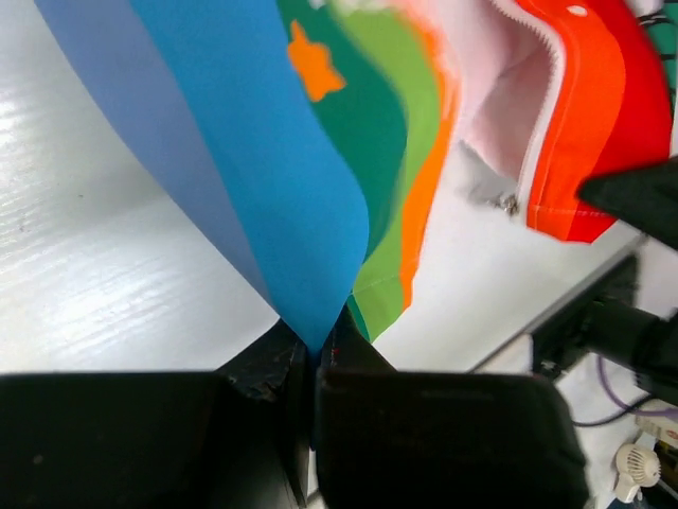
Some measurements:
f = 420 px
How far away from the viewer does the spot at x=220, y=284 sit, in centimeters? Somewhere near 21.6 cm.
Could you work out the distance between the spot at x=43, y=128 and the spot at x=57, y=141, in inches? They're about 0.2 in apart.
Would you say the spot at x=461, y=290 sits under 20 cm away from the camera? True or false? false
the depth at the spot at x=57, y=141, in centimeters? About 16.0 cm from the camera.
